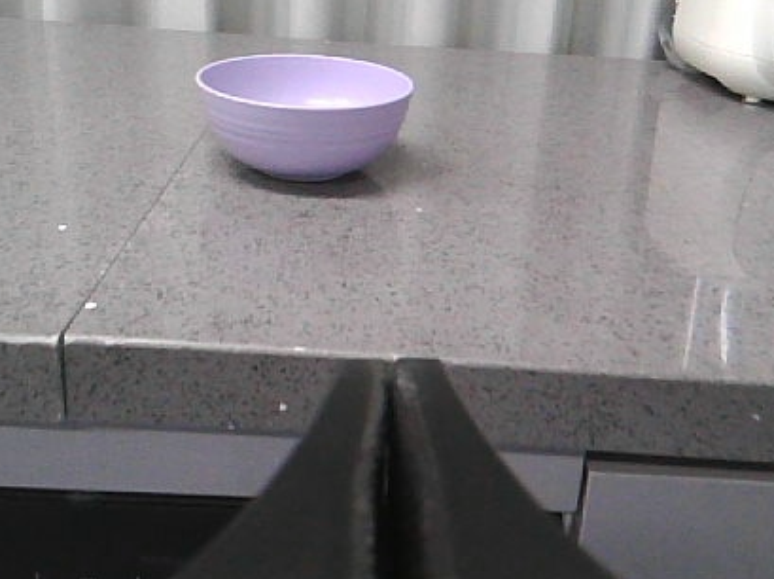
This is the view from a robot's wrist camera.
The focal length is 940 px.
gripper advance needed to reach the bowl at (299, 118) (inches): 15.9
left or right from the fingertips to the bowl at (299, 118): left
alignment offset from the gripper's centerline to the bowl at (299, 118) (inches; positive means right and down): -1.9, 3.1
